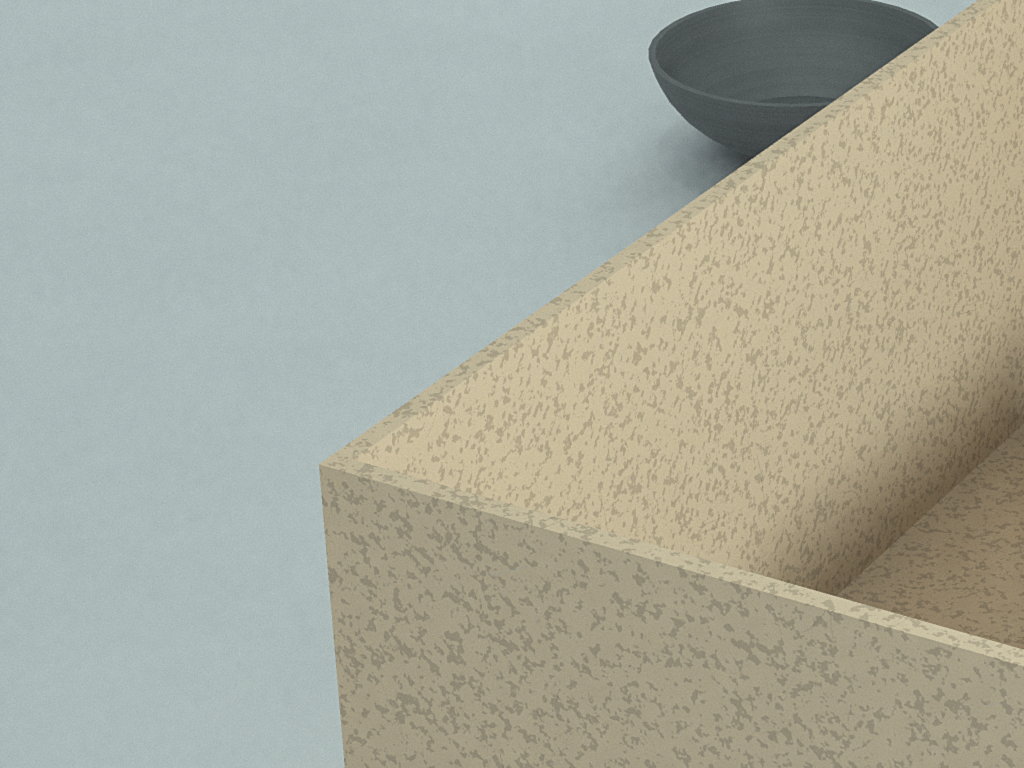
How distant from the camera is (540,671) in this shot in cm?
84.2

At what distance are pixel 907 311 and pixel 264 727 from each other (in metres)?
0.246

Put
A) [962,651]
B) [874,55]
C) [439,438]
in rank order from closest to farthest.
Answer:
[962,651], [439,438], [874,55]

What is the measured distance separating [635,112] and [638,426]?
1.726ft

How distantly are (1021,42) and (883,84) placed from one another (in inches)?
3.84

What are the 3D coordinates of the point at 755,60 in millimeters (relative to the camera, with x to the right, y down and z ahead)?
(105, -140, 1488)

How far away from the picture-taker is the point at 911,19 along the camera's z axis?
4.803 ft

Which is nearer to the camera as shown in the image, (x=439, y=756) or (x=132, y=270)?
(x=439, y=756)

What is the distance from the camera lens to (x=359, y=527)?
857 millimetres

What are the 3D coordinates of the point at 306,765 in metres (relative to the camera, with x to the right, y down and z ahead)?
(-0.062, 0.116, 1.044)

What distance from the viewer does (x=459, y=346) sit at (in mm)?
1293

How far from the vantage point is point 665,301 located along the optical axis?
3.195 ft

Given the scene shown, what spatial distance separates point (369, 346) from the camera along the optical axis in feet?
4.254

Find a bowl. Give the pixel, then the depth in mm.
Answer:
[774, 62], 1489 mm

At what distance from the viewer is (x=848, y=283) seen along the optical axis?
42.09 inches

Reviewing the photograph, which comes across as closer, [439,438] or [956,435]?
[439,438]

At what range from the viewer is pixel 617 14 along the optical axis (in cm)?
159.1

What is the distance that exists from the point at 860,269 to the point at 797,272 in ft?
0.139
